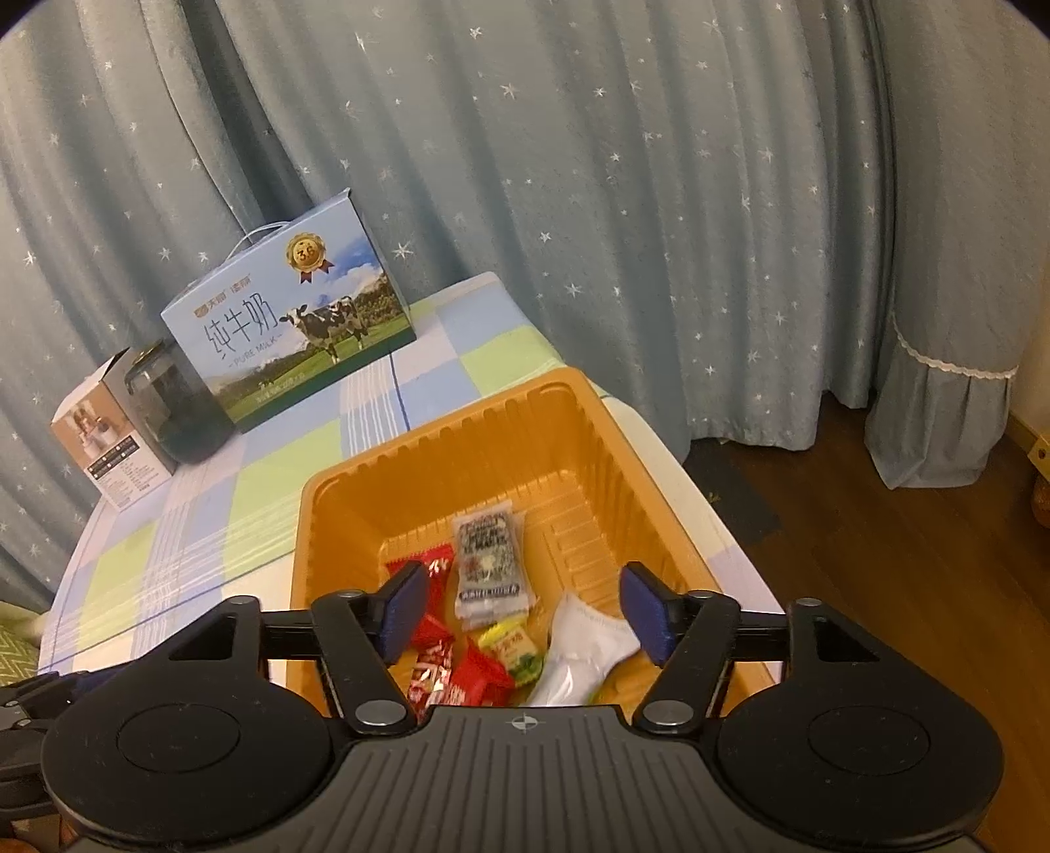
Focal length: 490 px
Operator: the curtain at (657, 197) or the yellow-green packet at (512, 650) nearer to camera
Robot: The yellow-green packet
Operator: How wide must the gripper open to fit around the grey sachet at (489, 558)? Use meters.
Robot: Approximately 0.040 meters
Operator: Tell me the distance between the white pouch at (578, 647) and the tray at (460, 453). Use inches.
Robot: Approximately 6.4 inches
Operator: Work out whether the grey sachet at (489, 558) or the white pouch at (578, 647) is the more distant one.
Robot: The grey sachet
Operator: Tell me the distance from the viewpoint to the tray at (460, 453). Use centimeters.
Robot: Approximately 34.1 centimeters
